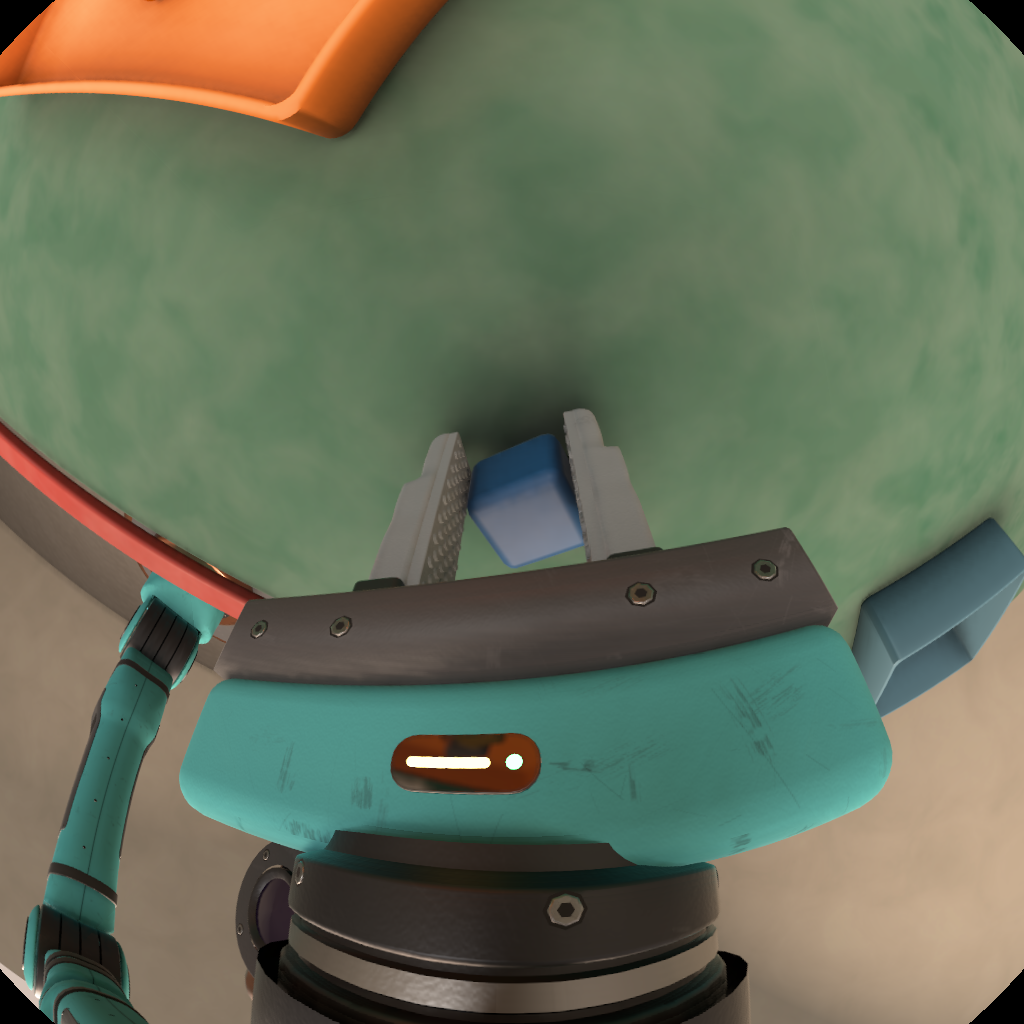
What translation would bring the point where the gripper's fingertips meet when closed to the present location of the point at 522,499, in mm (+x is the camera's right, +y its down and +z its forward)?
(2, 21, -22)

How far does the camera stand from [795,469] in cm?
16.3

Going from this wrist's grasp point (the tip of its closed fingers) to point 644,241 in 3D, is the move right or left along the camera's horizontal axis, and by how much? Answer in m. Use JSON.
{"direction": "right", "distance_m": 0.042}

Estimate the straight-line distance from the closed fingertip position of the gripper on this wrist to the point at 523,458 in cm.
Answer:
1.6

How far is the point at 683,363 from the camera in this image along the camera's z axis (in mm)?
137

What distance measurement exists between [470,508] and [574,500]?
0.03 meters

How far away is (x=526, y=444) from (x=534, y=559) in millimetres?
41

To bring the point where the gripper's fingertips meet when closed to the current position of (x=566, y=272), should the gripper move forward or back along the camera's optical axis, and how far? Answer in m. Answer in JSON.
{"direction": "back", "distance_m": 0.032}

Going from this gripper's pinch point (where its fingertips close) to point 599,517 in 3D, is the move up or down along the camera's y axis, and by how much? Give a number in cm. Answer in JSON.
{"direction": "down", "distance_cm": 2.6}

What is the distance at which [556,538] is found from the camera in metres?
0.14

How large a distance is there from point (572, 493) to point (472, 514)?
33 millimetres

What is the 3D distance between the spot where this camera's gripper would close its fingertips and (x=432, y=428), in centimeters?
3.4

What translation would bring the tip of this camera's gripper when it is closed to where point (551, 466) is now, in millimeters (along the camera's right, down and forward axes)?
(11, 11, -24)

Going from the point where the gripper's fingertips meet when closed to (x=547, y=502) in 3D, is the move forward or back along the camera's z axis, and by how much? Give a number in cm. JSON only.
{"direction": "back", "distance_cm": 2.1}

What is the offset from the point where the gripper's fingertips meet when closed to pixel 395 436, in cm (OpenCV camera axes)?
(-4.8, -0.5, 0.9)

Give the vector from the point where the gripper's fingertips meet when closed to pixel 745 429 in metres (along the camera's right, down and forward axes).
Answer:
(0.096, -0.010, 0.001)

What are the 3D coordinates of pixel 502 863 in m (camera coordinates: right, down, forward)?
(-0.001, 0.034, 0.030)

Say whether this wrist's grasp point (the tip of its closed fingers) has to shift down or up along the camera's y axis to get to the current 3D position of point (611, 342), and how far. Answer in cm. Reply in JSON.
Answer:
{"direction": "up", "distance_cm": 3.5}

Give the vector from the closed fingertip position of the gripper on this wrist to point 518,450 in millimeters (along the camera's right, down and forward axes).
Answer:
(1, 3, -8)

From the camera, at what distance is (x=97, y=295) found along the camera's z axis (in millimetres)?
105
